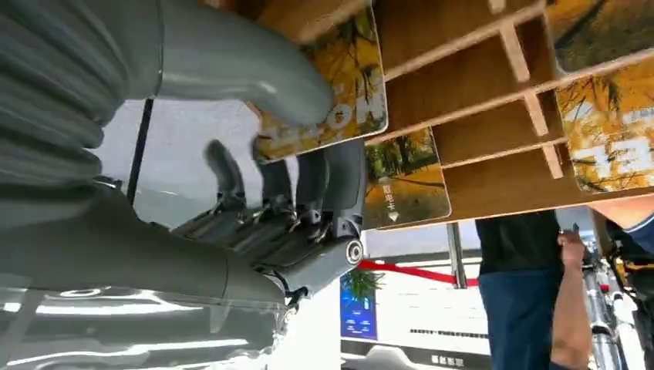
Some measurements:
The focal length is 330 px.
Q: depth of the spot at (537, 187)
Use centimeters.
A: The depth is 14.9cm.
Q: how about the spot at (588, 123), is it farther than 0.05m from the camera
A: yes
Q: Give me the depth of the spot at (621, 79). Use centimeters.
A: The depth is 10.9cm.
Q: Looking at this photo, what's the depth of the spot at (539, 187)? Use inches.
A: It's about 5.8in away.
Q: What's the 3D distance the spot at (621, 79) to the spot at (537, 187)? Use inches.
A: Roughly 2.1in.
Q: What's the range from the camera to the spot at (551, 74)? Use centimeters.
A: Roughly 10.3cm from the viewpoint.
